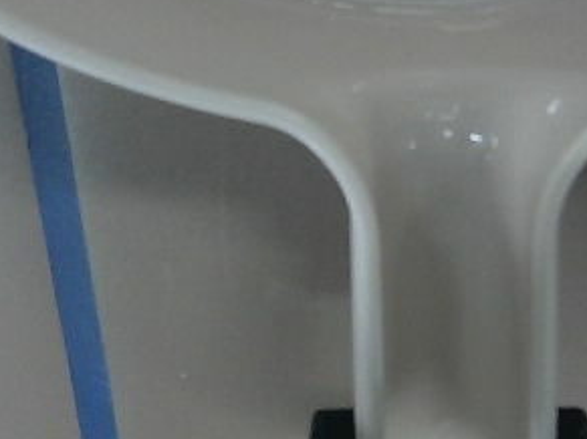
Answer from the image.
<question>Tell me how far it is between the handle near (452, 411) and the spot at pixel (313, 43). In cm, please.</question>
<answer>Between the handle near (452, 411) and the spot at pixel (313, 43), the distance is 7 cm.</answer>
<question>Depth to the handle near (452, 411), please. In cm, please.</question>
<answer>From the viewpoint of this photo, the handle near (452, 411) is 15 cm away.</answer>
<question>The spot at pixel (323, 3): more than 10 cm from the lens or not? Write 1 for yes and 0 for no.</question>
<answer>1</answer>
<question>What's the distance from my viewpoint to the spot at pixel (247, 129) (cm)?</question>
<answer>The camera sees the spot at pixel (247, 129) at a depth of 21 cm.</answer>
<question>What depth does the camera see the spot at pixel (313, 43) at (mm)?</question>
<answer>The camera is separated from the spot at pixel (313, 43) by 167 mm.</answer>
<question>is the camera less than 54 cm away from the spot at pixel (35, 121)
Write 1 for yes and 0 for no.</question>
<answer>1</answer>
